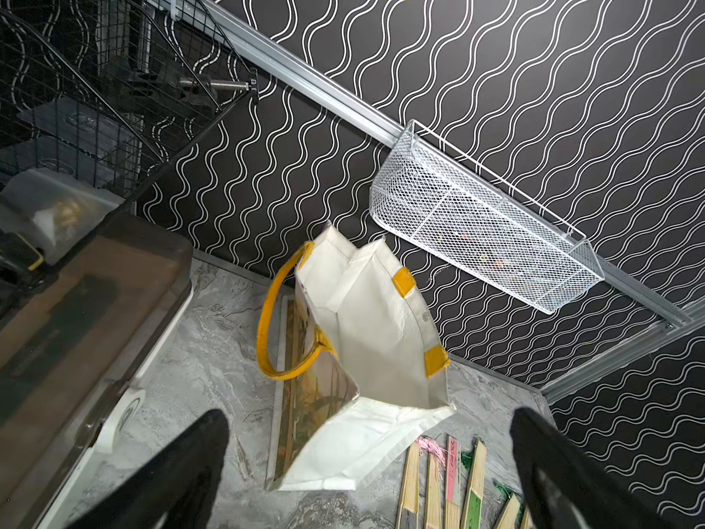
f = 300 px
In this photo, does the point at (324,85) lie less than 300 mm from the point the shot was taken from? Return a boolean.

False

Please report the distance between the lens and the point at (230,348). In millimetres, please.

529 mm from the camera.

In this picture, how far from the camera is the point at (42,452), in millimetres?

Maybe 233 mm.

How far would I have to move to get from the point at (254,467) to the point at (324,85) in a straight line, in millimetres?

Around 517 mm, point to point.

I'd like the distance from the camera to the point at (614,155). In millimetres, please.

Depth: 465 mm.

